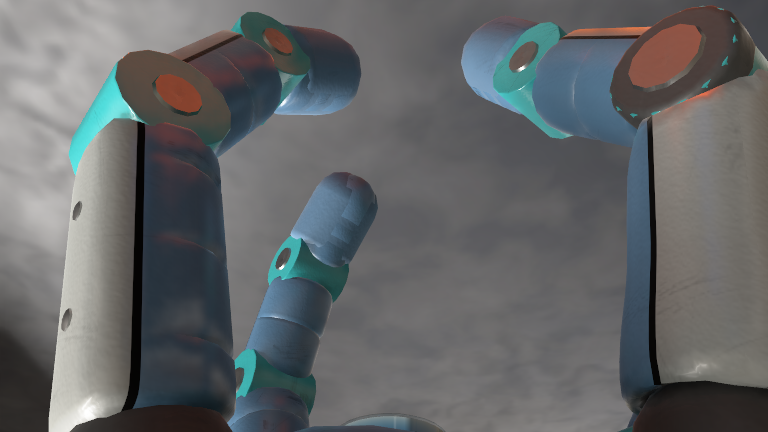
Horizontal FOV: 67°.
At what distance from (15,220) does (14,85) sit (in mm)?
94

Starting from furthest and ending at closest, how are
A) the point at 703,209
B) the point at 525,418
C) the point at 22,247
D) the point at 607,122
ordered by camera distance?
the point at 525,418 > the point at 22,247 > the point at 607,122 > the point at 703,209

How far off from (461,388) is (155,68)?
411mm

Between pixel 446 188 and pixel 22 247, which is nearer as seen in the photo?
pixel 446 188

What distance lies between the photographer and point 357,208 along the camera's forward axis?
12.9cm

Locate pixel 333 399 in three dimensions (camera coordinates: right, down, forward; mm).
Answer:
(-40, 145, 457)

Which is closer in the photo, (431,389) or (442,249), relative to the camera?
(442,249)

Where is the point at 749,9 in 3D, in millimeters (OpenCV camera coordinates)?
(145, -82, 230)

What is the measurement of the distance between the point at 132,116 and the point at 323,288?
2.77 inches

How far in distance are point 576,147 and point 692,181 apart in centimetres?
23.5

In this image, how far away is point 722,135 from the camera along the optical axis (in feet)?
0.18

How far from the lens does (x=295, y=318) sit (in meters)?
0.12

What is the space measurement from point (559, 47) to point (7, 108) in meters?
0.27

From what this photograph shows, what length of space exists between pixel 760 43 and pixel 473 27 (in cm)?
12.0

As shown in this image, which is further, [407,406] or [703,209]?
[407,406]

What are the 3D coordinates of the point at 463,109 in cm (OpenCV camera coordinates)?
(3.6, -4.9, 26.4)

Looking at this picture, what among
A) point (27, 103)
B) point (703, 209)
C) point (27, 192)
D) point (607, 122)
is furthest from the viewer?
point (27, 192)

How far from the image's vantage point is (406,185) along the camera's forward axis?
297 millimetres

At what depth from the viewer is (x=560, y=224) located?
31.6cm

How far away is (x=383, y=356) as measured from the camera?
41.2 cm

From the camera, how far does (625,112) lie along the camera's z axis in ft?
0.22

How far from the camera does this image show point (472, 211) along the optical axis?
310 millimetres

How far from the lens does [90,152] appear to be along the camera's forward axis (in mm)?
64
